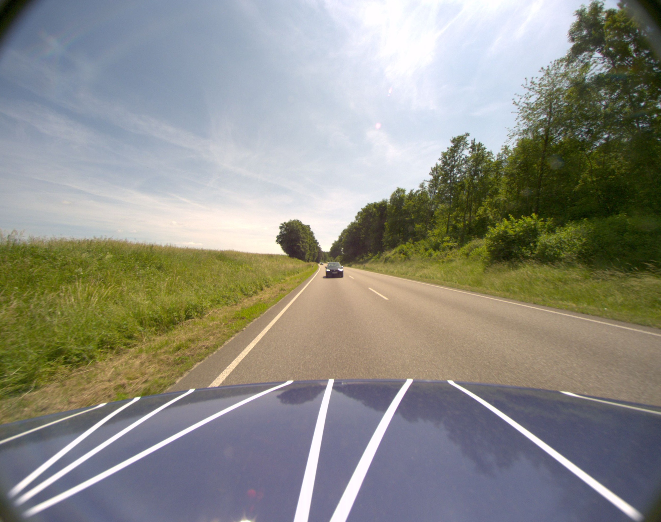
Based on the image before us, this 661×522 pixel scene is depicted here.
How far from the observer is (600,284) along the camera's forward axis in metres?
9.06

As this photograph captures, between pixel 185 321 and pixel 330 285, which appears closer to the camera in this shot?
pixel 185 321

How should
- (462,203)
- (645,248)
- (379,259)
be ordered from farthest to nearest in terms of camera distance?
(379,259) > (462,203) > (645,248)

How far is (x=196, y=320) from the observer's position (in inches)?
270

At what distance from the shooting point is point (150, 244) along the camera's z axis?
47.2 ft

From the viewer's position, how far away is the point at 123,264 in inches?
404

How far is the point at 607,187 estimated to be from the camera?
15.3 m

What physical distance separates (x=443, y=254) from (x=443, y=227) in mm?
18233

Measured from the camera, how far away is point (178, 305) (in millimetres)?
6376

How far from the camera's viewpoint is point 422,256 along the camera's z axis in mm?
31418

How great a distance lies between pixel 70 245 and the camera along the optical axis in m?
9.99

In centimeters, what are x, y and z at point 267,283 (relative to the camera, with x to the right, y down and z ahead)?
(-437, 131, 1570)

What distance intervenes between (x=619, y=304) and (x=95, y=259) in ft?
60.6

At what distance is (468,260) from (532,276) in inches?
370

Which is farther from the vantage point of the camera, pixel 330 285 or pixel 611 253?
pixel 330 285

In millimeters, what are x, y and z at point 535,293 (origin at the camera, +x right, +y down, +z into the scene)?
(8501, 1246, 9682)

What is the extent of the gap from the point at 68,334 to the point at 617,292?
1449cm

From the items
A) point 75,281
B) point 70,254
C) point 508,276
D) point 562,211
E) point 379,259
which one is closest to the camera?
point 75,281

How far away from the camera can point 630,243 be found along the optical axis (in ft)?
32.3

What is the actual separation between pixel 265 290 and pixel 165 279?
5110 mm

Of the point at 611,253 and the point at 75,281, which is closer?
the point at 75,281

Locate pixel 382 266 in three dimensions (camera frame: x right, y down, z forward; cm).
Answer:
(956, 51, 4345)

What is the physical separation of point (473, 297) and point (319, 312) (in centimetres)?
690
